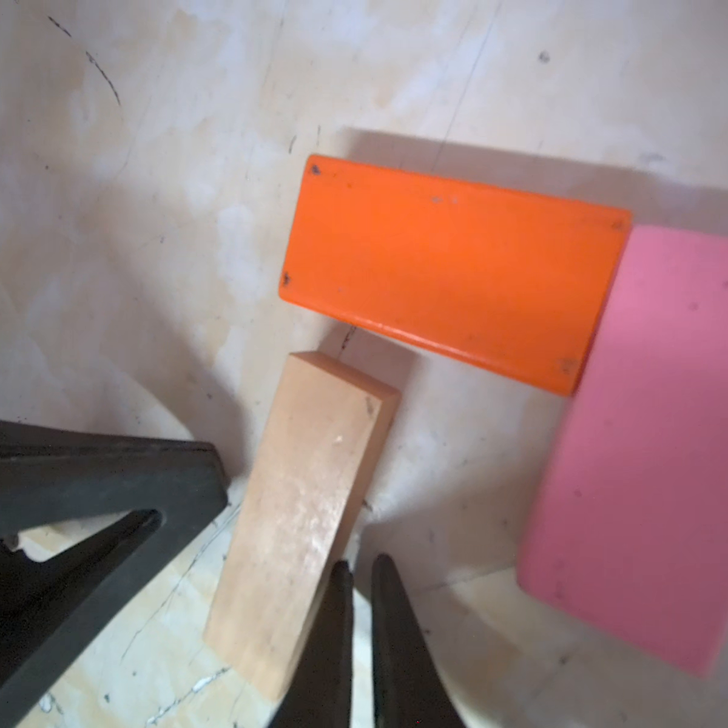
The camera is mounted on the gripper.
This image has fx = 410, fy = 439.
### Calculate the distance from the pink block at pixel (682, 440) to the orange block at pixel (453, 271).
0.042 m

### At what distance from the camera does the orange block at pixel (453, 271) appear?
0.073 m

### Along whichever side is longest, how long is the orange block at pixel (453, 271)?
0.059 m

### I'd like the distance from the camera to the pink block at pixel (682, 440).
0.061 m

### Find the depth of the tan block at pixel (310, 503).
0.089 m

